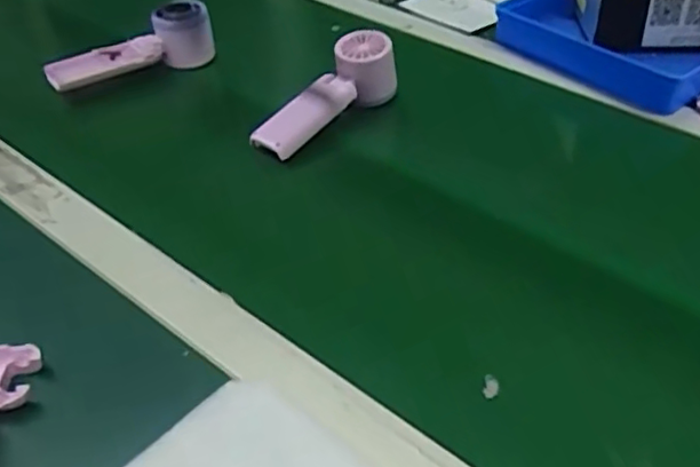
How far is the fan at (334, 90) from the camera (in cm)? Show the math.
Edge pixels: (391, 39), (279, 161)
Actual span ≈ 15.5 cm
Span in the image = √((391 − 279)² + (161 − 39)²) = 166 px
Focal length ≈ 710 px
Distance from the camera = focal length × actual span ÷ span in the image = 710 × 15.5 ÷ 166 = 66.3 cm
